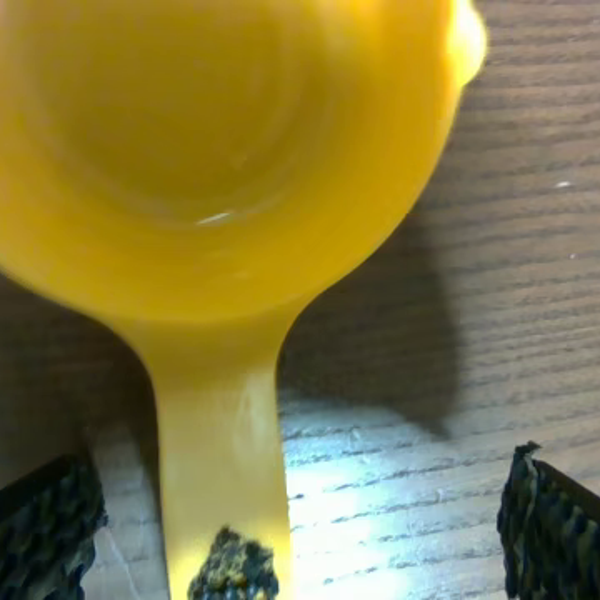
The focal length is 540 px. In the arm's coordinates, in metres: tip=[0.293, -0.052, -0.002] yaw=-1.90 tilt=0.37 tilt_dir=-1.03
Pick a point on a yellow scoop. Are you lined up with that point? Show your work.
Yellow scoop: at (172, 150)
Spot straight below the gripper: (287, 467)
Error right in the picture ≈ -0.020 m
Error up in the picture ≈ 0.058 m
Picture right, in the arm's axes = (cos(yaw), sin(yaw)) = (cos(-1.90), sin(-1.90)) = (-0.323, -0.946)
Picture up, in the arm's axes = (-sin(yaw), cos(yaw)) = (0.946, -0.323)
Move = error right × picture right + error up × picture up = -0.020 × (-0.323, -0.946) + 0.058 × (0.946, -0.323) = (0.061, 0.000) m
Target = tip + move = (0.293, -0.052) + (0.061, 0.000) = (0.354, -0.052) m
Distance to move = √(0.061² + 0.000²) = 0.061 m
Lined up (within 0.02 m)? 0.061 ≥ 0.02, so no
